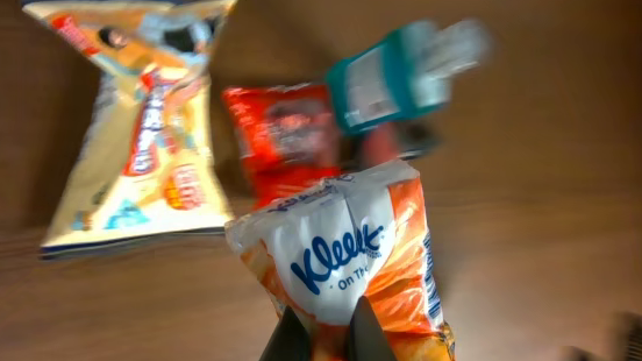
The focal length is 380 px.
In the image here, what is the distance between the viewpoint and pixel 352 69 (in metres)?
0.350

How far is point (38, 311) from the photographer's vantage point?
291 millimetres

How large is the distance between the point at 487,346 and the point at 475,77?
356mm

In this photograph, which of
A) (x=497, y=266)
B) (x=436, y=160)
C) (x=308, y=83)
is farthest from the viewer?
(x=497, y=266)

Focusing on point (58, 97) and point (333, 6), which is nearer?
point (58, 97)

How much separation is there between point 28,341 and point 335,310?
31.4cm

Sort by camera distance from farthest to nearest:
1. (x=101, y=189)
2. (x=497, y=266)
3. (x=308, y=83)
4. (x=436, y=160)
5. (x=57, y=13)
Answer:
(x=497, y=266)
(x=436, y=160)
(x=308, y=83)
(x=101, y=189)
(x=57, y=13)

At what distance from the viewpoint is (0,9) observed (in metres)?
0.290

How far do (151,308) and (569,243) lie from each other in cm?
58.1

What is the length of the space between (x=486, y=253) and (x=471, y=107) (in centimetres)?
19.3

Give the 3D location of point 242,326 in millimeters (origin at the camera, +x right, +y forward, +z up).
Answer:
(-73, 355, -137)

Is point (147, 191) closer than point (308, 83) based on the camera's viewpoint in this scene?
Yes

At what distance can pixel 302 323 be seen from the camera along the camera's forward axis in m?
0.080

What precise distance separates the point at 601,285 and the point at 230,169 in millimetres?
624

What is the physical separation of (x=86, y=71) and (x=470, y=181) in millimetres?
430

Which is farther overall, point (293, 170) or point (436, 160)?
point (436, 160)

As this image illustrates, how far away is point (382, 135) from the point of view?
38.2cm

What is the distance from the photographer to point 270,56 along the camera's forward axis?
37.7cm

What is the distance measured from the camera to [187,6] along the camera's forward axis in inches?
10.99

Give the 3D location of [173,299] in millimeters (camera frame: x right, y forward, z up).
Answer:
(-128, 331, -104)

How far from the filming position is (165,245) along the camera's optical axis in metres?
0.330

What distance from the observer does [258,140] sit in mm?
338

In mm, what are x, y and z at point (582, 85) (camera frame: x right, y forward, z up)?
(423, 595, 154)
